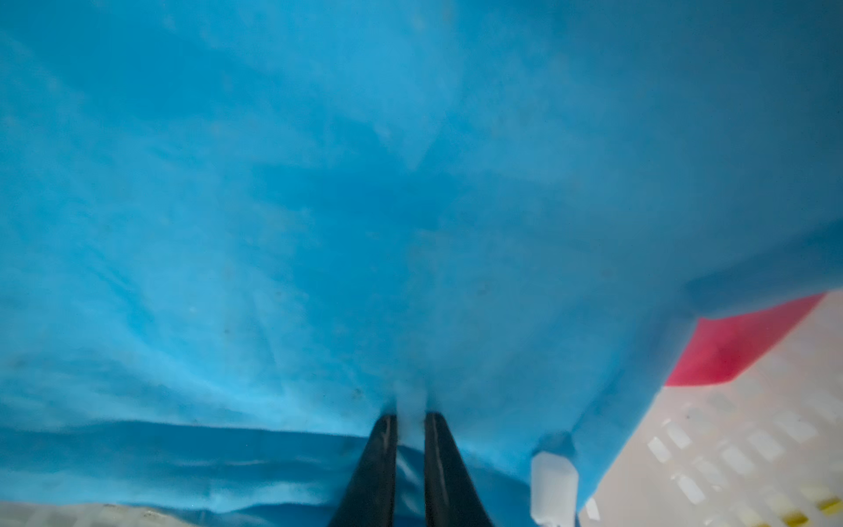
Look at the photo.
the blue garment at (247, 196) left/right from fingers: left 4 centimetres
